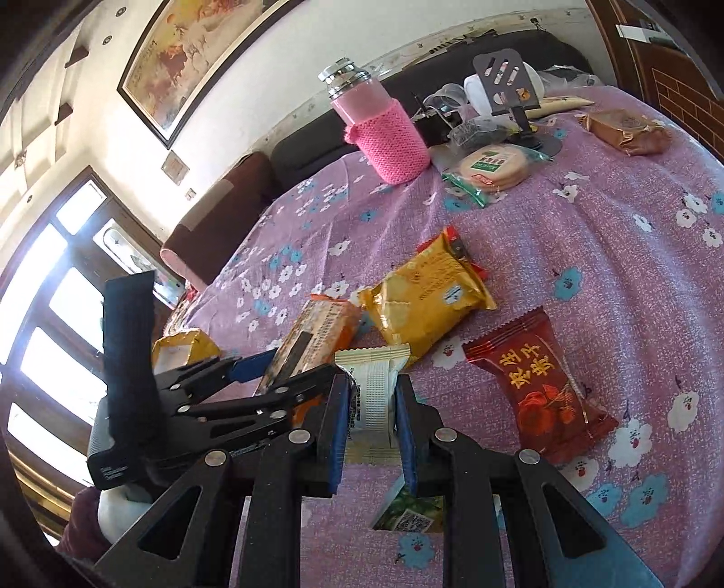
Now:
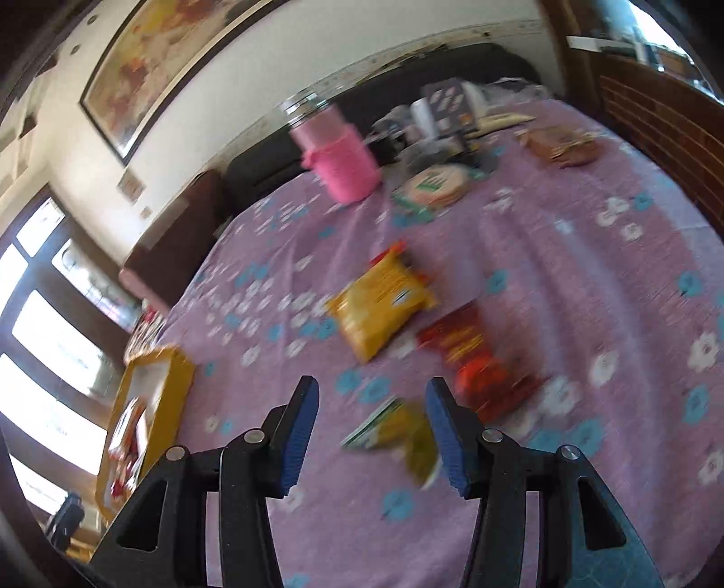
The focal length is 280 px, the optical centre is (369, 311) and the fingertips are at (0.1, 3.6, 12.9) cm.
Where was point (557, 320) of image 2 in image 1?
[636, 342]
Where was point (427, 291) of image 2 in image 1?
[482, 291]
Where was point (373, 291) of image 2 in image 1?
[417, 285]
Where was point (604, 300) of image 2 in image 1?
[689, 321]
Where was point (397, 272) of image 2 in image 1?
[446, 265]
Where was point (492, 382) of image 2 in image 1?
[560, 422]
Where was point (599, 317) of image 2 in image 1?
[684, 343]
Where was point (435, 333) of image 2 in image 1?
[493, 345]
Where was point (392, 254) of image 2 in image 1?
[441, 242]
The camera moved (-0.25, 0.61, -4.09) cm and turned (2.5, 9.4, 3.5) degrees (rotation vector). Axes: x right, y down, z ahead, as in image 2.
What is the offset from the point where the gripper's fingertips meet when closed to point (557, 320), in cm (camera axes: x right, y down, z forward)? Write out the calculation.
In image 1: (636, 342)
Lens distortion: too large to triangulate
Estimated depth ≈ 15.3 cm
Right of the camera ≈ 12.3 cm
Down from the camera ≈ 0.6 cm
Offset = (right, down, depth) − fingertips = (12.3, 0.6, 15.3) − (0.1, 3.6, 12.9) = (12.2, -3.0, 2.4) cm
Between the fingers? no
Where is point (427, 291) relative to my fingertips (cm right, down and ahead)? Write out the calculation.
In image 1: (482, 291)
Lens distortion: small
Corrected for the turn = (482, 291) rotated by (-2.5, -9.4, -3.5) degrees = (430, 299)
Parallax in y = 299 − 291 = 8 px, too small to triangulate
Estimated depth ≈ 20.4 cm
Right of the camera ≈ 4.4 cm
Down from the camera ≈ -1.4 cm
Offset = (right, down, depth) − fingertips = (4.4, -1.4, 20.4) − (0.1, 3.6, 12.9) = (4.3, -5.0, 7.5) cm
Between the fingers? no
